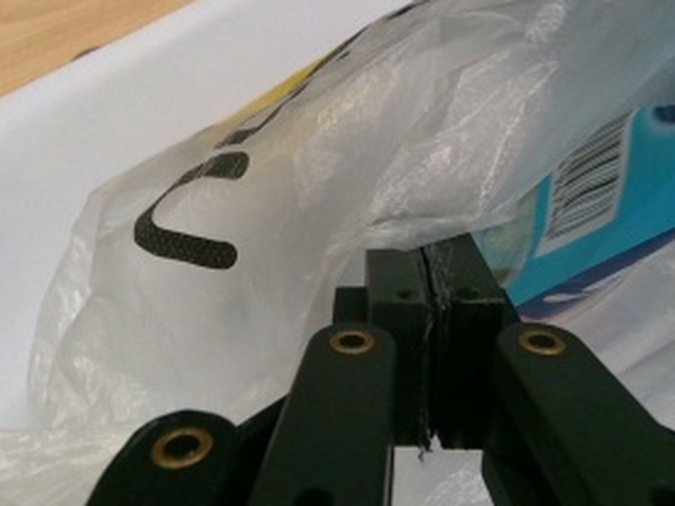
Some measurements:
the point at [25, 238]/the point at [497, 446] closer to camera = point at [497, 446]
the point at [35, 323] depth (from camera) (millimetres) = 220
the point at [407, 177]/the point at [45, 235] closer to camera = point at [407, 177]
